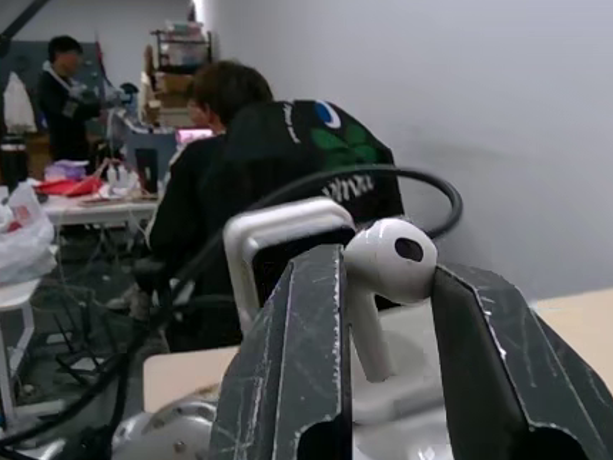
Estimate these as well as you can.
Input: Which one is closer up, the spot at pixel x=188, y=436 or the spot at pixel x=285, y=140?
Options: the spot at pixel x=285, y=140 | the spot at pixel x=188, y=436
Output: the spot at pixel x=188, y=436
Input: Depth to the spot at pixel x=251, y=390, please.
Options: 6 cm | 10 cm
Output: 6 cm
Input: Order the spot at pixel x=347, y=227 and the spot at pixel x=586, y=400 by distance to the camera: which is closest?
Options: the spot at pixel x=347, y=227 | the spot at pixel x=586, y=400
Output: the spot at pixel x=586, y=400
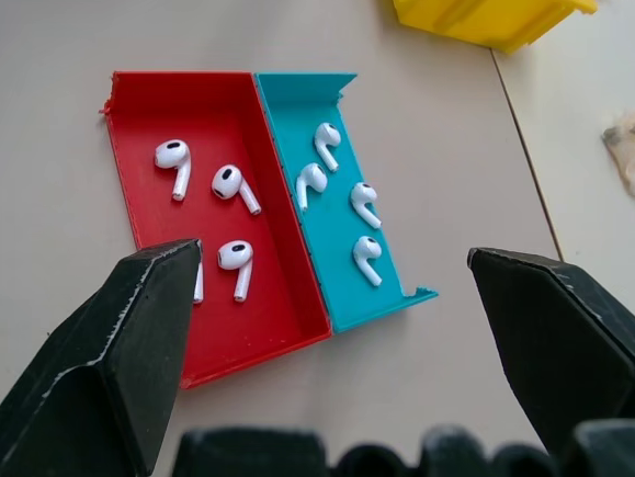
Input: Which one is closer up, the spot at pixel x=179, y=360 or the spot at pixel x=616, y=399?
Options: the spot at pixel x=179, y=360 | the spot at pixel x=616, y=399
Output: the spot at pixel x=616, y=399
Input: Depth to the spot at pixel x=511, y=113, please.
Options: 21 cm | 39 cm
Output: 39 cm
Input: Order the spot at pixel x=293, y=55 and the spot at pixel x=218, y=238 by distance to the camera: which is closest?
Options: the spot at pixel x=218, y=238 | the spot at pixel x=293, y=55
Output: the spot at pixel x=218, y=238
